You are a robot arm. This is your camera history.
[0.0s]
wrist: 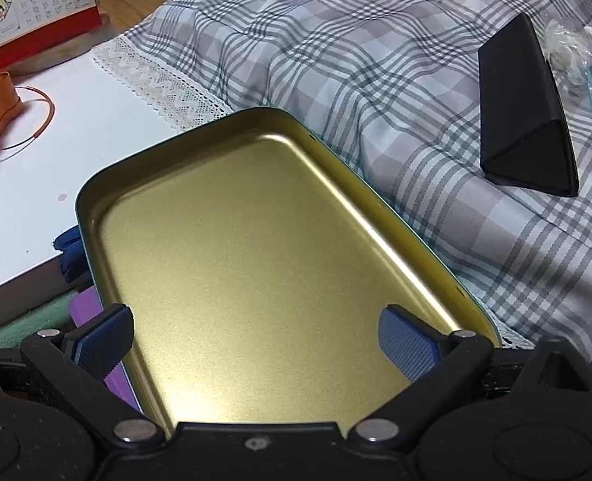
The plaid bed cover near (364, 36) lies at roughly 34.7 centimeters from the camera.
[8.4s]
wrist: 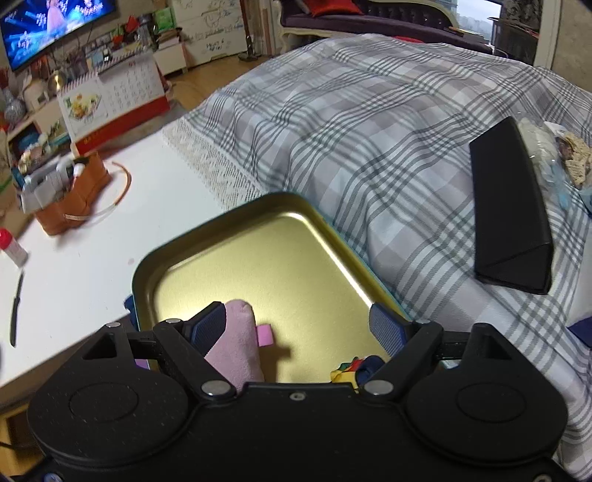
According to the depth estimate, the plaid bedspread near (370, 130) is 27.4 centimeters from the camera.
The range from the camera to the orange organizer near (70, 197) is 33.5 centimeters.
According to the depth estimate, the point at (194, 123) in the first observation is 41.6 centimeters from the camera.
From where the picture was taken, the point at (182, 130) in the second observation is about 48.6 centimeters away.
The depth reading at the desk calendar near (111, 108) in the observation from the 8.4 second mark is 44.4 centimeters.
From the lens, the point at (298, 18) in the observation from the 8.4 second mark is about 149.5 centimeters away.
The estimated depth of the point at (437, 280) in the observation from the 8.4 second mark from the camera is 18.1 centimeters.
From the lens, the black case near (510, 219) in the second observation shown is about 15.2 centimeters away.
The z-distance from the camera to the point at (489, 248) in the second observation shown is 16.1 centimeters.
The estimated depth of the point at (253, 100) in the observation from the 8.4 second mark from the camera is 39.5 centimeters.
